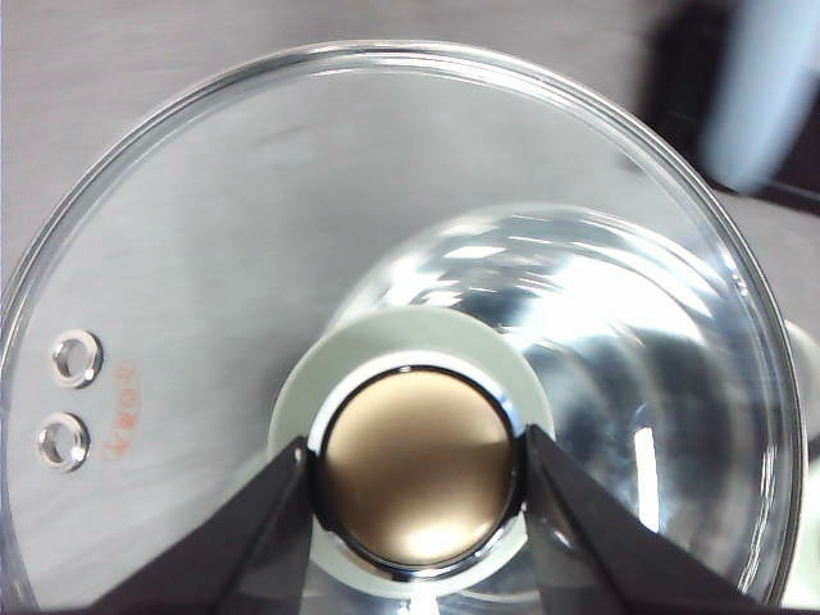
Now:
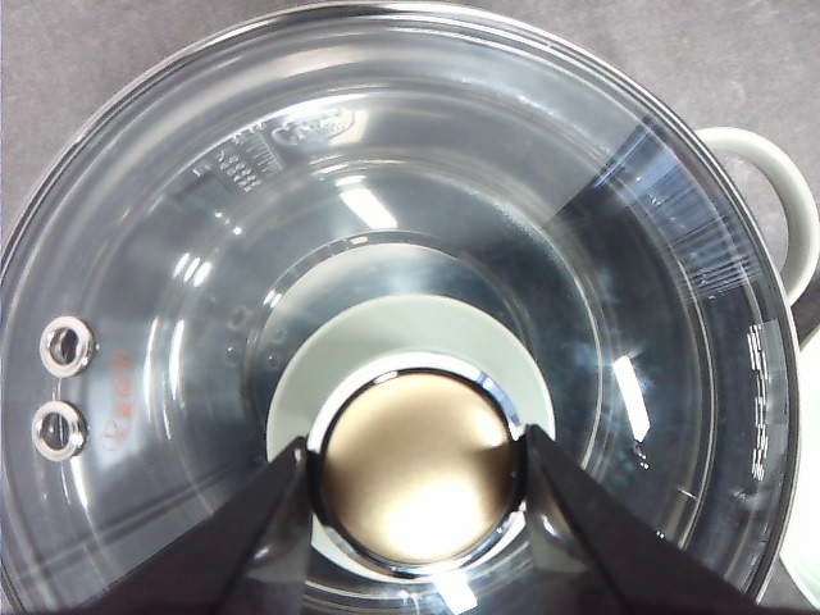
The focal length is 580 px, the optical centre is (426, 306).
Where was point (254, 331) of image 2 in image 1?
hidden
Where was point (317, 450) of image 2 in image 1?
moved
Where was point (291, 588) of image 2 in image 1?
on the gripper
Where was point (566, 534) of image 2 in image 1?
on the gripper
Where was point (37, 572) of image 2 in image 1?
hidden
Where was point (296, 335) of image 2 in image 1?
hidden
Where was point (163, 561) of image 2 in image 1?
on the gripper
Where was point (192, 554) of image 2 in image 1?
on the gripper
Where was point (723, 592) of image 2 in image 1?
on the gripper
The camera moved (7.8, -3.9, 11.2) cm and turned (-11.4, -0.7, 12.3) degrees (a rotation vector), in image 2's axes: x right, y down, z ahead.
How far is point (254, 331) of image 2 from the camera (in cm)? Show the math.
Match in image 1: hidden, so can't triangulate
Estimated depth ≈ 26.8 cm
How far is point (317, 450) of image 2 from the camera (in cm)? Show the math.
Match in image 1: it moved, so can't triangulate
Estimated depth ≈ 11.4 cm
